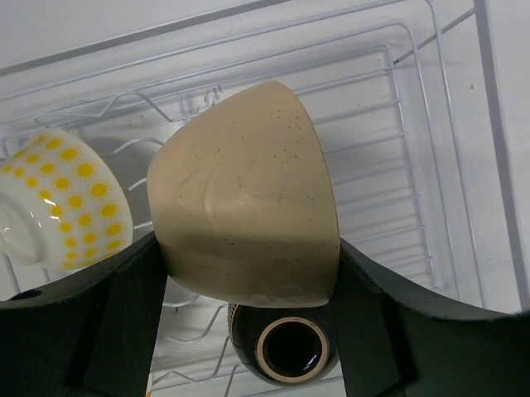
If I push the small scalloped patterned bowl at (65, 212) from its left side, will it move toward the centre or away from the centre of the photo?
Toward the centre.

For the small scalloped patterned bowl at (65, 212) to come late in a sideways sweep across the picture, which side should the sweep start on, right or left?
Right.

